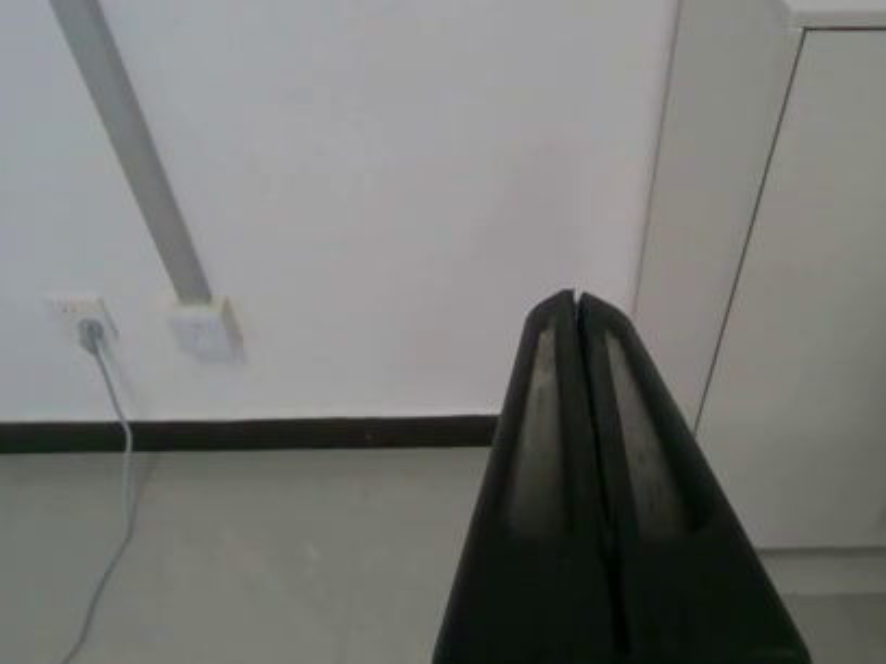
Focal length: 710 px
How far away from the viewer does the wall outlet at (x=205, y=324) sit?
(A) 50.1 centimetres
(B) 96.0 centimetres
B
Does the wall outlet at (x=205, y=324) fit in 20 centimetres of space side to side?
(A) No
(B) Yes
B
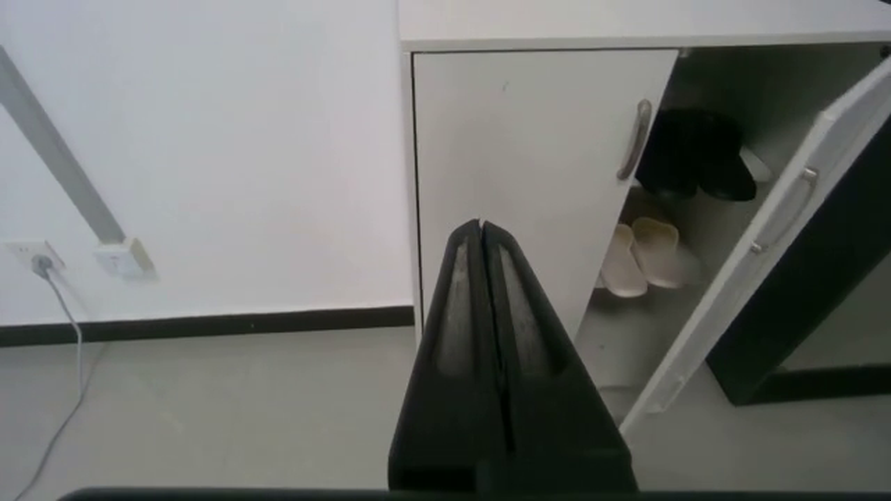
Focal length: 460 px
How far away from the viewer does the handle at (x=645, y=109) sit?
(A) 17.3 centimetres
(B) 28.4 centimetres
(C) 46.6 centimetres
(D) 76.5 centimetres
C
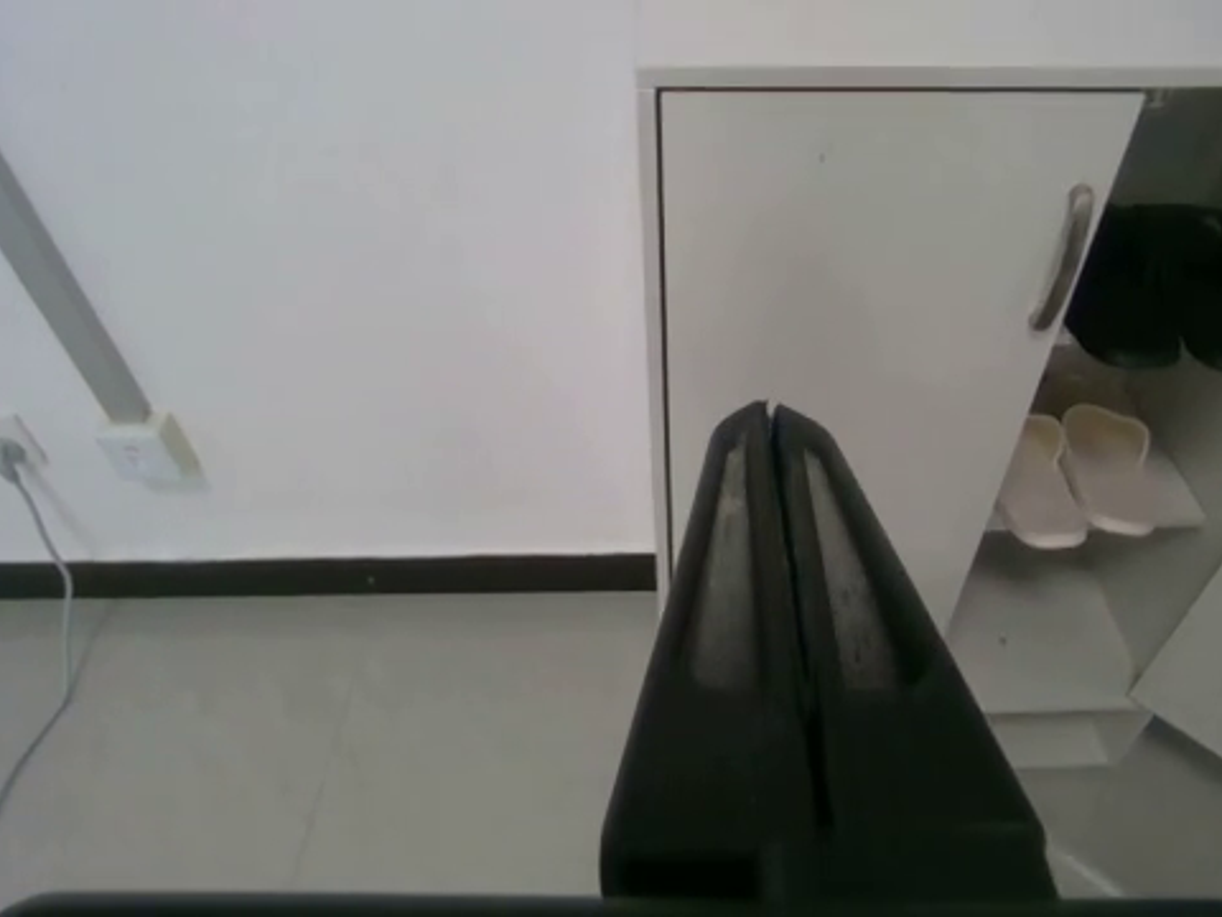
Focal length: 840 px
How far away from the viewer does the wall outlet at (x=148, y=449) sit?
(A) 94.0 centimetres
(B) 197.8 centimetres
A
